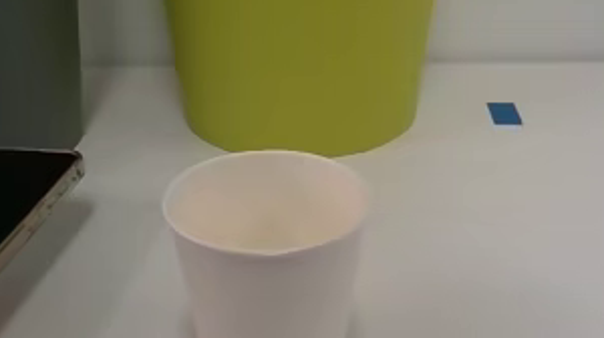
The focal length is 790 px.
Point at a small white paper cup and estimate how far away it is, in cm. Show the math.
Pixel: (270, 280)
Edge pixels: (186, 287), (353, 287)
Apparent span = 353 − 186 = 167 px
Real span ≈ 5.7 cm
Depth = focal length × real span / apparent span = 790 × 5.7 / 167 = 27.0 cm
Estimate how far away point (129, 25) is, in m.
0.629
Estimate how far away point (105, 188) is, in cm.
45.7
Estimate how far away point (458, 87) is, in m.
0.578
